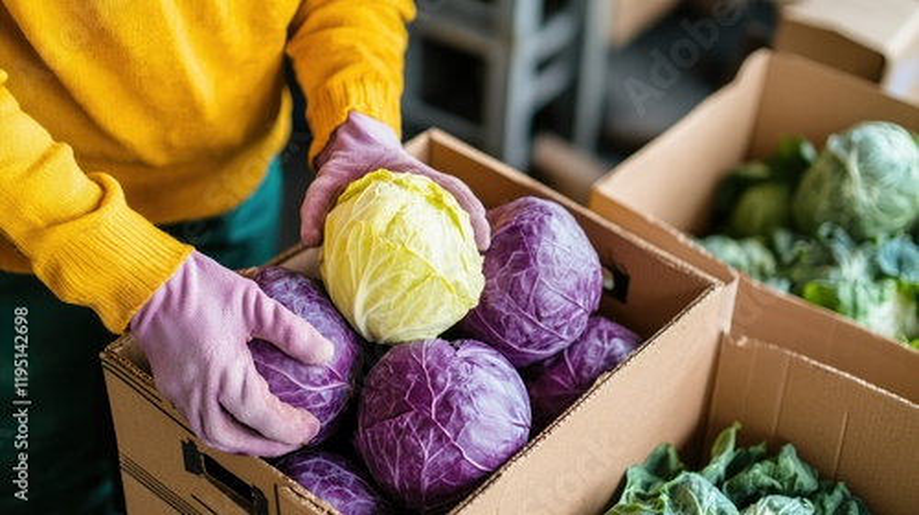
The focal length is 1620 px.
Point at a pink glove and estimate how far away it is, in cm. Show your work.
Location: (223, 359)
Endpoints: (173, 274), (287, 451)
Apparent size = √((287 - 173)² + (451 - 274)²) = 211 px
Physical size ≈ 16.8 cm
Distance = focal length · physical size / apparent size = 1620 · 16.8 / 211 = 129.0 cm
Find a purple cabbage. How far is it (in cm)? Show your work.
Location: (298, 374)
Endpoints: (287, 269), (331, 433)
Apparent size = √((331 - 287)² + (433 - 269)²) = 170 px
Physical size ≈ 14.1 cm
Distance = focal length · physical size / apparent size = 1620 · 14.1 / 170 = 134.4 cm
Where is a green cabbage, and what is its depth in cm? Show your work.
Location: (399, 258)
Endpoints: (368, 173), (431, 337)
Apparent size = √((431 - 368)² + (337 - 173)²) = 176 px
Physical size ≈ 14.6 cm
Distance = focal length · physical size / apparent size = 1620 · 14.6 / 176 = 134.4 cm
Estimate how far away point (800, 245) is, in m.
1.85
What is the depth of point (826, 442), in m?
1.48
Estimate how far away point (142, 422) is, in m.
1.37
